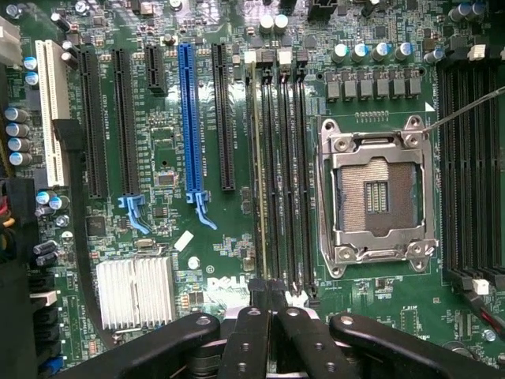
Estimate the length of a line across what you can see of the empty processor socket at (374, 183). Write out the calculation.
True size ≈ 8.3 cm
Edges: (371, 132), (379, 261)
Size in the image = √((379 - 371)² + (261 - 132)²) = 129 px
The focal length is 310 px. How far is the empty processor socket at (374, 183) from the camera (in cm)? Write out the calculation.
Distance = focal length · true size / size in the image = 310 · 8.3 / 129 = 19.9 cm
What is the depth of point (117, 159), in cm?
20.0
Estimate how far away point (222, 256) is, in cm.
20.5
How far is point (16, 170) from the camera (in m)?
0.198
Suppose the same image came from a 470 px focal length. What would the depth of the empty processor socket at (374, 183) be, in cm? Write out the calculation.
Distance = focal length · true size / size in the image = 470 · 8.3 / 129 = 30.2 cm
